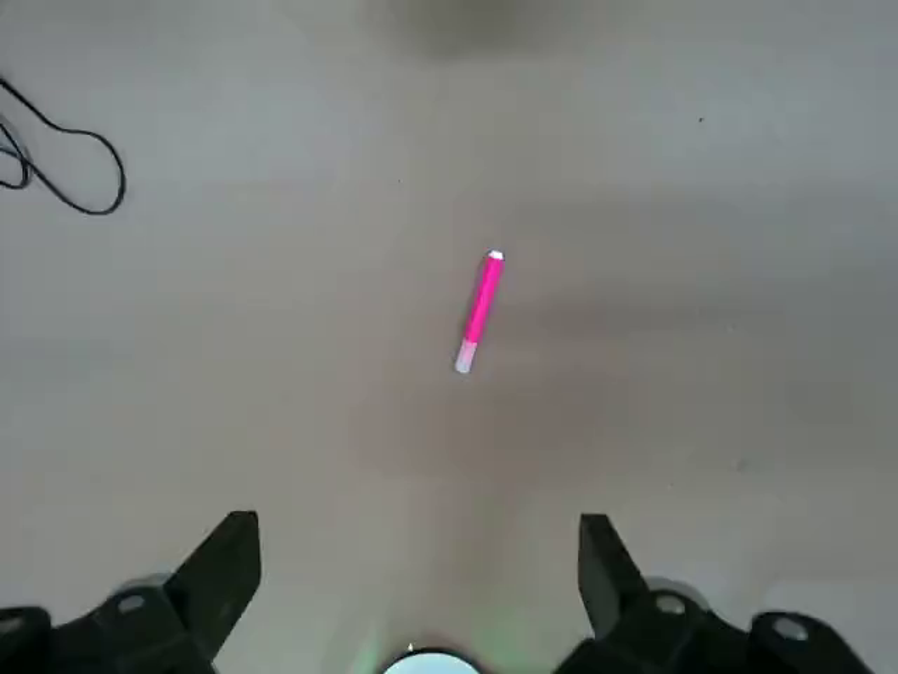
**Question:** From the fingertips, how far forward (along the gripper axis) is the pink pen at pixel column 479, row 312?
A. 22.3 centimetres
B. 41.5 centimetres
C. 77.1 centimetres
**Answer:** B

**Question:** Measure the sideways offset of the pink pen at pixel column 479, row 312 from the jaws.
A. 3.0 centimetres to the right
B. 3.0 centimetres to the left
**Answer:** A

